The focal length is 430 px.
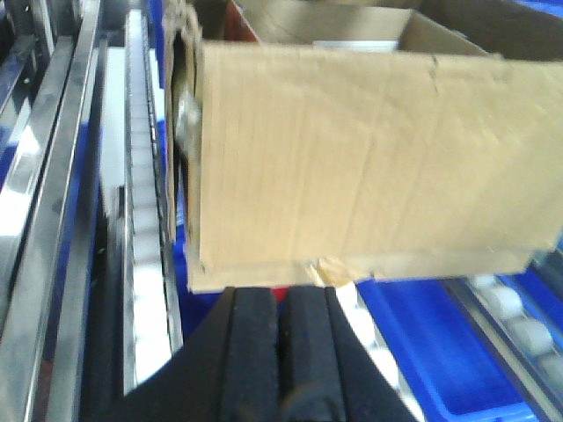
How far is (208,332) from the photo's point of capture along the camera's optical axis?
0.085m

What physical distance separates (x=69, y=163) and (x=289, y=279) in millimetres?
253

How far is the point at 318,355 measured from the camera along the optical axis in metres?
0.081

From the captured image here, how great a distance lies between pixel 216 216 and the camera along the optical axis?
0.907 ft

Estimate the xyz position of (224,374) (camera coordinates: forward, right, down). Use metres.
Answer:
(0.073, -0.008, 0.031)

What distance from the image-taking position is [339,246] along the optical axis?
0.324 m

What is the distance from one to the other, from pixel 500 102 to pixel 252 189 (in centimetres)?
16.1

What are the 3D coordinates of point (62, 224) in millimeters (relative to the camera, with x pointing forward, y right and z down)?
(359, -171, 27)

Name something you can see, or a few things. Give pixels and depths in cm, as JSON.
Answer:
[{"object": "big box", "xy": [369, 158], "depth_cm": 27.8}]

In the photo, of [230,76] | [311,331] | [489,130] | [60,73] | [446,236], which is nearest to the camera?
[311,331]

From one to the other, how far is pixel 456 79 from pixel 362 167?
0.243ft

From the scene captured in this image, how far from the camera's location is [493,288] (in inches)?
15.40

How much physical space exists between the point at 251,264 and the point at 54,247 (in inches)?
5.97

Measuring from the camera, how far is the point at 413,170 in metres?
0.293

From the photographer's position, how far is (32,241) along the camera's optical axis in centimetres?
33.7

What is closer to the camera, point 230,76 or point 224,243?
point 230,76

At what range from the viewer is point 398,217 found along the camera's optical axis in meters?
0.320

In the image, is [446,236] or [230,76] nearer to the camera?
[230,76]
